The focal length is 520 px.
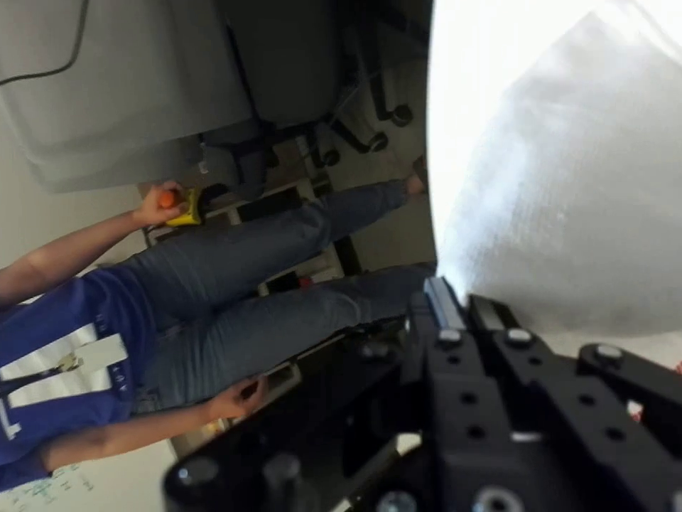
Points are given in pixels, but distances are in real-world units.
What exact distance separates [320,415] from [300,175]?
240.2 cm

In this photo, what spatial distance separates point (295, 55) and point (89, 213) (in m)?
1.231

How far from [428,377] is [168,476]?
56 mm

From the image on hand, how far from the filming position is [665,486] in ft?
0.242

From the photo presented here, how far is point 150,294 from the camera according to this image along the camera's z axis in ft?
3.920

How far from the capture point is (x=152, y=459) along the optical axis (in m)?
2.369

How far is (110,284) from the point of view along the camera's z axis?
1115mm

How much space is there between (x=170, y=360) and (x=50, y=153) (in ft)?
2.084

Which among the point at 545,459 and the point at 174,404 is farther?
the point at 174,404

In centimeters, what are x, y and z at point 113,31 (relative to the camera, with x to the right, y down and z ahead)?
(-58.7, -57.9, 136.2)

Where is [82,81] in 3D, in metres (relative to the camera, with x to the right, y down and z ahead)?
(-0.659, -0.446, 1.350)

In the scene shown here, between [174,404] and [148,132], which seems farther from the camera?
[148,132]

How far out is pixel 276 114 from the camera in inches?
56.47

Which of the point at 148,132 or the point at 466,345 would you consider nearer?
the point at 466,345

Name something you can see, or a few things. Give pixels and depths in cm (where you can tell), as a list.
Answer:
- person [135,306]: 113.8 cm
- towel [610,198]

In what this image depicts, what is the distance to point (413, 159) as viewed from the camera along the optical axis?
5.938 feet

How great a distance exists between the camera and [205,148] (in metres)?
1.391

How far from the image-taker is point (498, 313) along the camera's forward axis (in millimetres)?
152
